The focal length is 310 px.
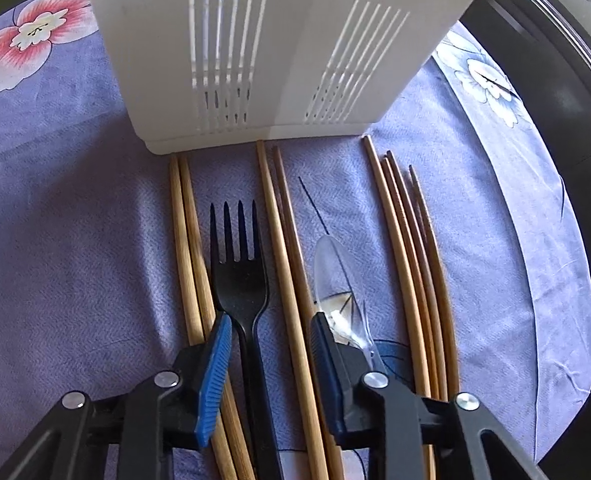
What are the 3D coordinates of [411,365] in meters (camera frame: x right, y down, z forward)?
(0.064, 0.067, 0.149)

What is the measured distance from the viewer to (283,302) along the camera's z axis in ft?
0.463

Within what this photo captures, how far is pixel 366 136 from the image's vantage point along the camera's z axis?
17.9 cm

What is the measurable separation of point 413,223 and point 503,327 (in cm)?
10.1

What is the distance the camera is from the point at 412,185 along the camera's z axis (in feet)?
0.593

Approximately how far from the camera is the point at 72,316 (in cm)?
11.5

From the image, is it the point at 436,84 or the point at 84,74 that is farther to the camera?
the point at 436,84

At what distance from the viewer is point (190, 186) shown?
14.6cm

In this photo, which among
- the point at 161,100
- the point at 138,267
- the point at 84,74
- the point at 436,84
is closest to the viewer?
the point at 161,100

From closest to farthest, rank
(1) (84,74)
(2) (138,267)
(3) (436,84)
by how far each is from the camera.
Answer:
(2) (138,267) → (1) (84,74) → (3) (436,84)

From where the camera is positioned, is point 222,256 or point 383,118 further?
point 383,118

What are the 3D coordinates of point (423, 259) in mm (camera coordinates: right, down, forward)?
(73, 11, 164)

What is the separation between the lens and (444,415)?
0.067 m

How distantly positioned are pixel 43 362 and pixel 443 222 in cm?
23.8

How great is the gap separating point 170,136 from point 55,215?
0.247 feet

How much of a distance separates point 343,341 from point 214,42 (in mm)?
138

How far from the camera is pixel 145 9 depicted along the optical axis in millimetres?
64

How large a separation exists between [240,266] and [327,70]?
0.095m

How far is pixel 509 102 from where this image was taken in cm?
25.5

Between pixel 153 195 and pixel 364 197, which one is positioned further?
pixel 364 197

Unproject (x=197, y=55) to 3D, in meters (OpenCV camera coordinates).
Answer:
(-0.033, -0.065, 0.090)

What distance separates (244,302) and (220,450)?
0.071 m

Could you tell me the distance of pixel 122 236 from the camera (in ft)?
0.433
